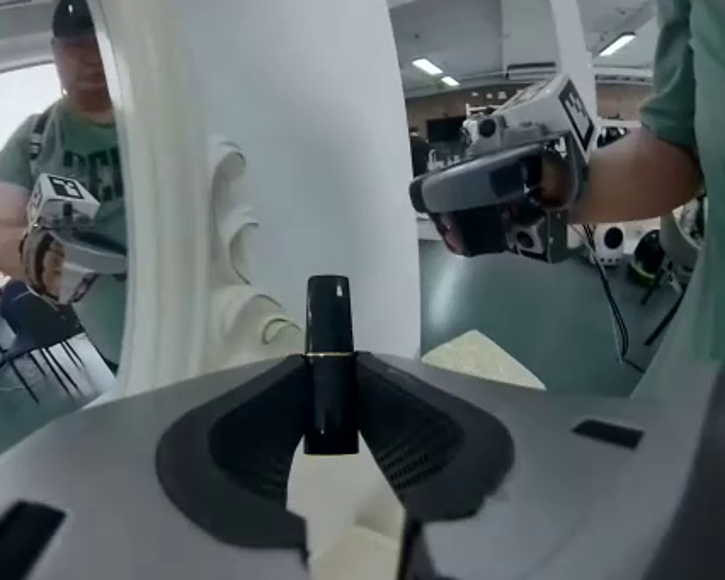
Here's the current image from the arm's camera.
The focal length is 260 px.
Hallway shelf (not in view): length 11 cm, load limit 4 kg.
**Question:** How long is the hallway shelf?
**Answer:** The hallway shelf is 11 cm long.

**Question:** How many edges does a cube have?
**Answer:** Twelve edges

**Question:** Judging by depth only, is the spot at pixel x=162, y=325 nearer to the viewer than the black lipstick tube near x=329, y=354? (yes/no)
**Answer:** no

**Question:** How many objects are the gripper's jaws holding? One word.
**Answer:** One

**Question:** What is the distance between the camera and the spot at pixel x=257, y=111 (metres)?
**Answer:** 0.221 m

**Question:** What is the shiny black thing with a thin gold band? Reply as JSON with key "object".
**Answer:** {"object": "lipstick tube"}

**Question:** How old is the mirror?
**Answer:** The photo can't show how old the mirror is.

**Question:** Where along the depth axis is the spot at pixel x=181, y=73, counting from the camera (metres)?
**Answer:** 0.110 m

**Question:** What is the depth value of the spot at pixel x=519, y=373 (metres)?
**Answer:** 0.823 m

